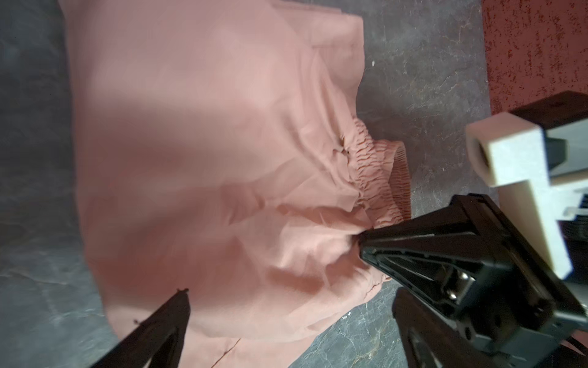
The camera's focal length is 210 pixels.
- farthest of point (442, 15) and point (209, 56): point (442, 15)
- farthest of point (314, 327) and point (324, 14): point (324, 14)
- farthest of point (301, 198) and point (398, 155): point (398, 155)
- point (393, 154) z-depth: 8.4 inches
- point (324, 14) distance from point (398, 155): 6.0 inches
